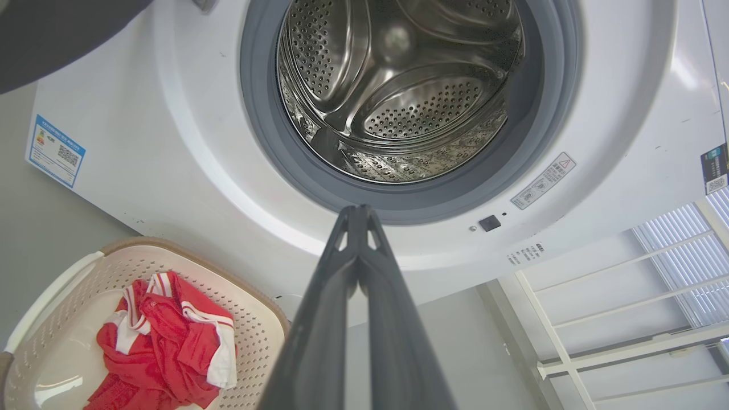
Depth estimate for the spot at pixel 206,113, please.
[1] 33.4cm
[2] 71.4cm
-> [1]
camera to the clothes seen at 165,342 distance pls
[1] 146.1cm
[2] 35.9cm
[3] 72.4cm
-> [2]
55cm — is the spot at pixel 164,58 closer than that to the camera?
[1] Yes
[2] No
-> [1]
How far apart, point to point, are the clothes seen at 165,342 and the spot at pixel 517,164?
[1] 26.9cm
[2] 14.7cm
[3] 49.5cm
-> [3]
